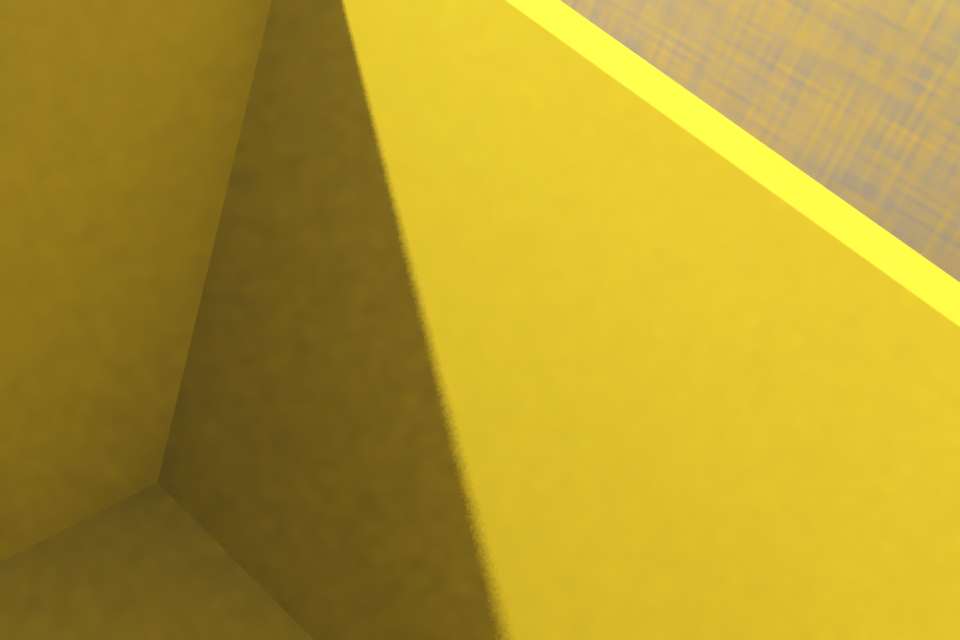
I need to know: is pixel x=106, y=103 over 40cm from the camera?
=> no
Estimate the real-world distance between pixel x=919, y=219 and pixel x=552, y=275. (in centimeters) A rough figure will do.
=> approx. 47cm
So how much further back is pixel x=919, y=219 than pixel x=286, y=299, then, in centimeters? A rough figure will do.
=> approx. 37cm
